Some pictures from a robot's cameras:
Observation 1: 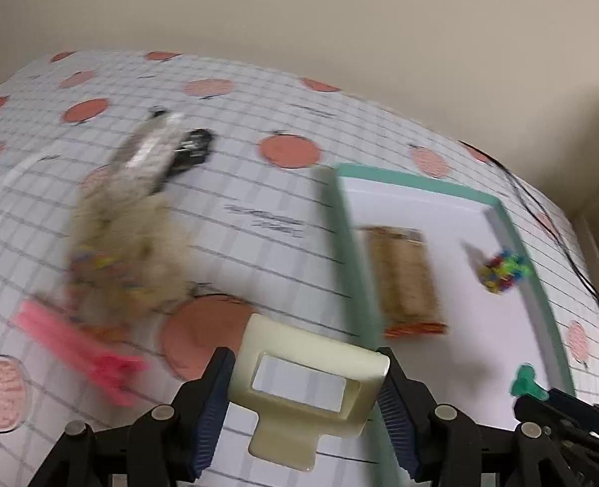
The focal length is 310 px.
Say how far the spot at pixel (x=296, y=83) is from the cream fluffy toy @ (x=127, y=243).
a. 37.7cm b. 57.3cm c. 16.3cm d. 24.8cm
a
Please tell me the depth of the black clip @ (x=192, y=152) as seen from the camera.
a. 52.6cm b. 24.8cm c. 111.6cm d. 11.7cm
b
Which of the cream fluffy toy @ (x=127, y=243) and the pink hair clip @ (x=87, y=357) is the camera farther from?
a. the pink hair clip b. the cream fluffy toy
b
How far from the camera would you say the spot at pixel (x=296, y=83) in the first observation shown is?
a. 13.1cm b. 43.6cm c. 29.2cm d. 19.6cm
b
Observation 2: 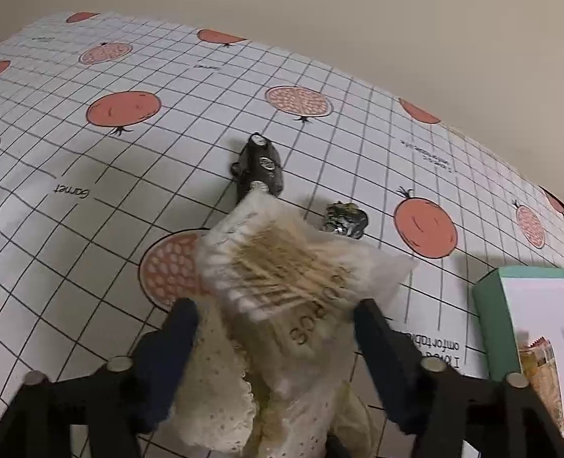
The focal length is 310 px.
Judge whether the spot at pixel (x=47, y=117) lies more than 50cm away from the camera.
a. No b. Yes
a
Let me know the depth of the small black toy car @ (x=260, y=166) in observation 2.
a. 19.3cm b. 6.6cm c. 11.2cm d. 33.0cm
a
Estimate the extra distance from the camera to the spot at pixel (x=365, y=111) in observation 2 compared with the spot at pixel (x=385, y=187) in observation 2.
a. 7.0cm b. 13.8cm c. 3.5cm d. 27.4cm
a
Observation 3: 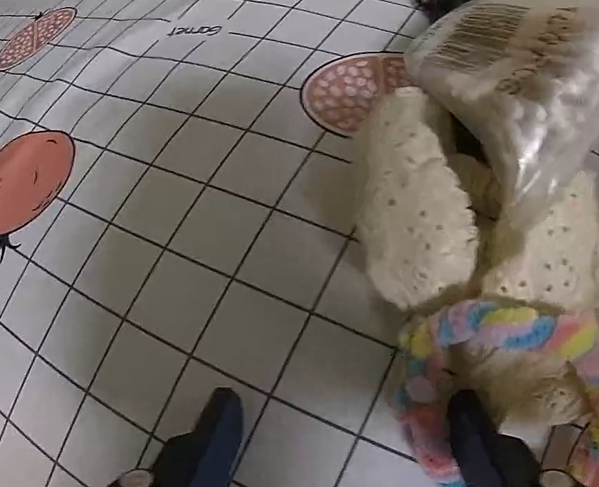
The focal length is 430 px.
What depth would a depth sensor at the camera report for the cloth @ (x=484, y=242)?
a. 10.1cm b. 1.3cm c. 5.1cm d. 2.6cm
a
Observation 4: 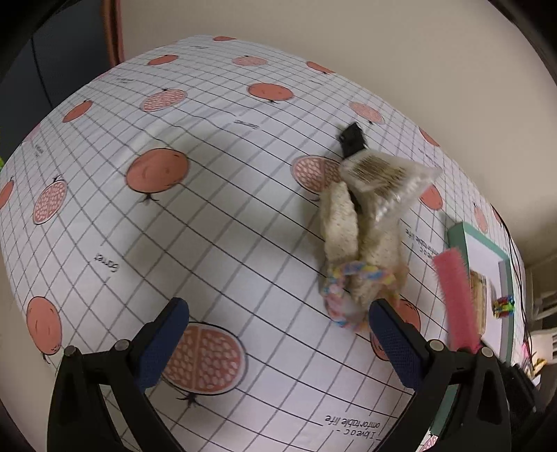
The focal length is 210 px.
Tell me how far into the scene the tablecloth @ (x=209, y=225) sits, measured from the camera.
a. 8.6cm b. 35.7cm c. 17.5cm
c
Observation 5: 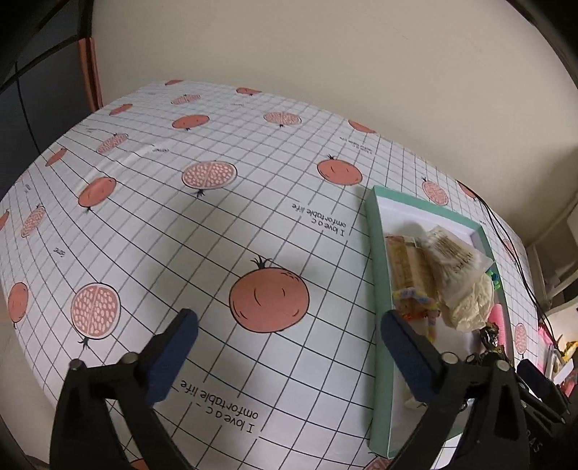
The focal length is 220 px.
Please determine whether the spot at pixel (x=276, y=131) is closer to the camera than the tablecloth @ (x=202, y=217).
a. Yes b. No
b
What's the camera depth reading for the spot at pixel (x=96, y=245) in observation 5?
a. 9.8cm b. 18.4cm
b
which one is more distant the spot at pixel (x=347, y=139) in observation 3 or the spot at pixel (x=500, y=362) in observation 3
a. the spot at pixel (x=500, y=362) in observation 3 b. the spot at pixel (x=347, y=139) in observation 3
b
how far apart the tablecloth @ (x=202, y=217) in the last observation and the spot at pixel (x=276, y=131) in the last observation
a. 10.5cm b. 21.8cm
b
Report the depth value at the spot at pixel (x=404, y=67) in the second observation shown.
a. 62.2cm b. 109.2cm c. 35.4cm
c
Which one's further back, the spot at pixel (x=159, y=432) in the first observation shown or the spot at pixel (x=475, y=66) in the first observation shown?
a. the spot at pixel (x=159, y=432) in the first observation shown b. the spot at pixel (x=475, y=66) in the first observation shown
b
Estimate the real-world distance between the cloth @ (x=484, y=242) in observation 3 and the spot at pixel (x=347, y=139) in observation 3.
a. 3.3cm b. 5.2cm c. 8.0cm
c
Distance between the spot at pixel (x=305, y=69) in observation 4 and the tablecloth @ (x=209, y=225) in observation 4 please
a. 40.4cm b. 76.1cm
a
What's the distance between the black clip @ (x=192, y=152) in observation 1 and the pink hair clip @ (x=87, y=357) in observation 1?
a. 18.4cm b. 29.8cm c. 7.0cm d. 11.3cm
a
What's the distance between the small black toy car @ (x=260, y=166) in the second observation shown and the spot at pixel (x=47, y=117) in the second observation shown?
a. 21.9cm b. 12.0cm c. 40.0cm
a
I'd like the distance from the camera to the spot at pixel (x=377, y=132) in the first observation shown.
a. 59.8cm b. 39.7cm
b
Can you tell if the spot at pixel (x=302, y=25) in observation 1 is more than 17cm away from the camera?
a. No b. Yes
b
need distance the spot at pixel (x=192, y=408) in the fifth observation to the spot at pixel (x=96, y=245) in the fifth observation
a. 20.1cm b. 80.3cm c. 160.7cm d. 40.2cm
a
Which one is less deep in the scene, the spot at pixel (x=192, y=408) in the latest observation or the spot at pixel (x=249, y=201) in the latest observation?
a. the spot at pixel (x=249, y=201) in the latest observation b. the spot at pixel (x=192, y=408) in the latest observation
b
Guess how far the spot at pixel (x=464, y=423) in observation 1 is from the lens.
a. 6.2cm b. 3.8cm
a
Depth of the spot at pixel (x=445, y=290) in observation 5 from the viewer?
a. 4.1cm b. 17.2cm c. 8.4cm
b
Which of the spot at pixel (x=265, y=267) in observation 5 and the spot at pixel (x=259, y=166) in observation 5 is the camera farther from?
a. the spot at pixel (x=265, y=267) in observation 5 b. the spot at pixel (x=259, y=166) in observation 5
b
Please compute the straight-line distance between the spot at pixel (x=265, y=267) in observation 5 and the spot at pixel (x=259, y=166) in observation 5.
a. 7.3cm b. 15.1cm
b
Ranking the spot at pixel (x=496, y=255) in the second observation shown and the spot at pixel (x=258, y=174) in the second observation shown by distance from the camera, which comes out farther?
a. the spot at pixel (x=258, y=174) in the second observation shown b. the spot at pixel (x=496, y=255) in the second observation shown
b
